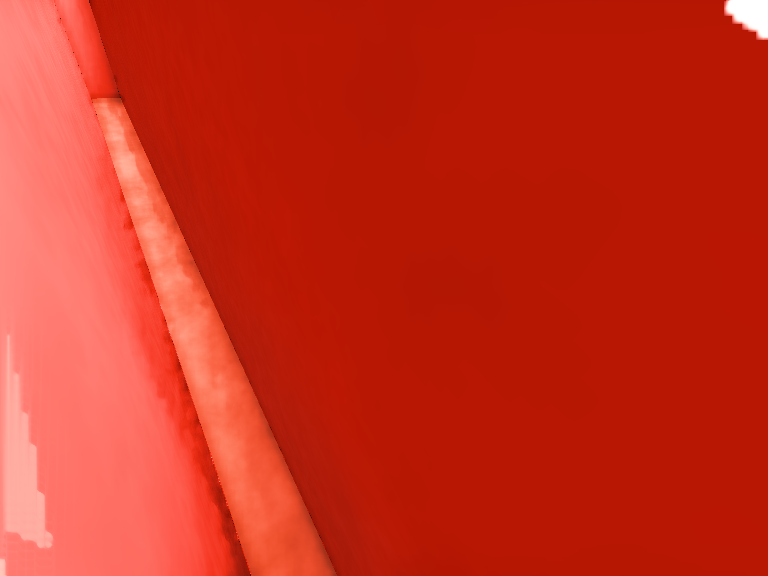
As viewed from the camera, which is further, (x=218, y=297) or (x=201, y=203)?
(x=218, y=297)

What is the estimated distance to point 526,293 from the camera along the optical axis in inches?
5.87

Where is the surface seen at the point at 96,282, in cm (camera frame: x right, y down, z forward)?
(-22.7, -0.4, 27.1)

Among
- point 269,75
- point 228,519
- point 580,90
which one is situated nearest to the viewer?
point 580,90

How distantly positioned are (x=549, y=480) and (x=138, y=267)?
3.162 feet

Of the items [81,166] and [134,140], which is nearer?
[81,166]

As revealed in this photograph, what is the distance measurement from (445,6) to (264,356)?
72.6 cm

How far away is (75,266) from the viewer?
0.731ft

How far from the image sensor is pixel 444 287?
0.631 feet

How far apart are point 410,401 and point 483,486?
74 mm

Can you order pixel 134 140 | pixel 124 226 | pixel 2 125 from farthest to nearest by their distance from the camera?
pixel 134 140 > pixel 124 226 > pixel 2 125

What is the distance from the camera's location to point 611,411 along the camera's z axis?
13.3 cm

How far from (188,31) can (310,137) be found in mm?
367

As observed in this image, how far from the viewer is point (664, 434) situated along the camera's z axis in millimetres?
120

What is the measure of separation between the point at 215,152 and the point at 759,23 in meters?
0.61

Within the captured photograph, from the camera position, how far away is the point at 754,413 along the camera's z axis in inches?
3.87

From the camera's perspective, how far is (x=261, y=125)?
13.70 inches

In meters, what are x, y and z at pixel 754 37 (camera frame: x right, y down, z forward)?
(0.085, -0.057, 0.078)

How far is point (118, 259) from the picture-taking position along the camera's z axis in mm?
478

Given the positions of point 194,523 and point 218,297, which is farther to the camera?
point 218,297

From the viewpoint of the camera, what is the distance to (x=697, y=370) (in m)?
0.11

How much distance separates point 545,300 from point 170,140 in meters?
1.12

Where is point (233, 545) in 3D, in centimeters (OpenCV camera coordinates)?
(-27.9, 47.8, 63.6)
